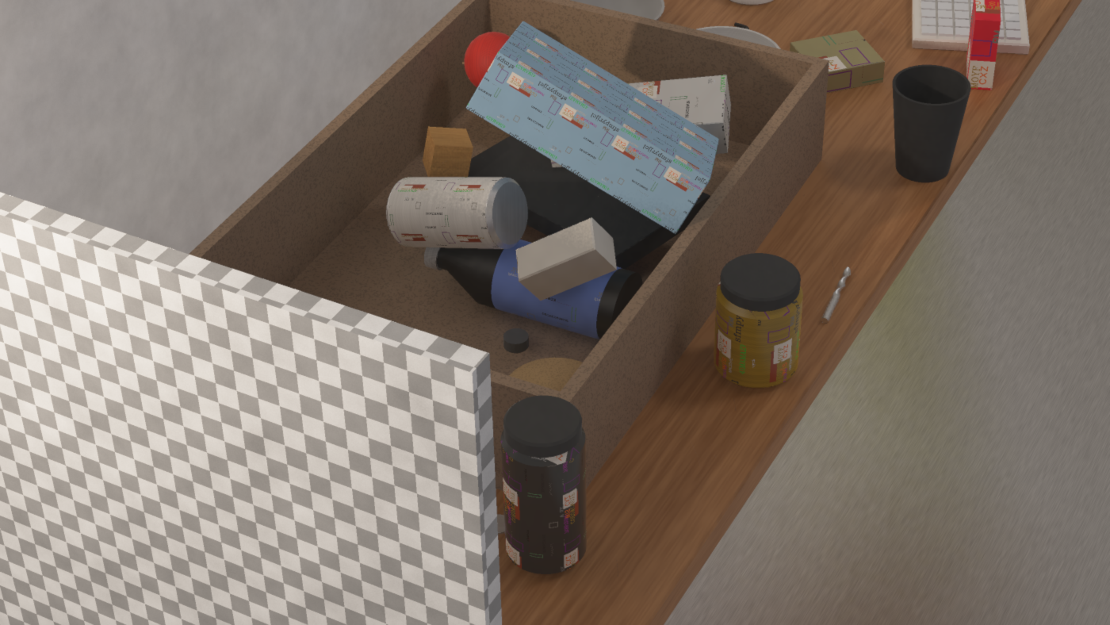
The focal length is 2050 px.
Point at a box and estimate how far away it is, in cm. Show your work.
Location: (596, 126)
Edges: (491, 62), (702, 189)
Apparent size = √((702 - 491)² + (189 - 62)²) = 246 px
True size ≈ 22.0 cm
Distance from the camera = focal length · true size / apparent size = 2050 · 22.0 / 246 = 183.3 cm
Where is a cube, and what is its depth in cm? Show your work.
Location: (447, 152)
Edges: (424, 151), (471, 154)
Apparent size = √((471 - 424)² + (154 - 151)²) = 47 px
True size ≈ 4.6 cm
Distance from the camera = focal length · true size / apparent size = 2050 · 4.6 / 47 = 200.6 cm
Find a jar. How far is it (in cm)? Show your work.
Location: (758, 320)
Edges: (755, 388), (761, 253)
Apparent size = √((761 - 755)² + (388 - 253)²) = 135 px
True size ≈ 12.2 cm
Distance from the camera = focal length · true size / apparent size = 2050 · 12.2 / 135 = 185.3 cm
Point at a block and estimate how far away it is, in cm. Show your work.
Location: (566, 259)
Edges: (518, 278), (612, 240)
Apparent size = √((612 - 518)² + (278 - 240)²) = 101 px
True size ≈ 9.2 cm
Distance from the camera = focal length · true size / apparent size = 2050 · 9.2 / 101 = 186.7 cm
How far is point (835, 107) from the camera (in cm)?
224.4
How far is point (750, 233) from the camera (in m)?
2.003
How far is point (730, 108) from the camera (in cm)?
207.7
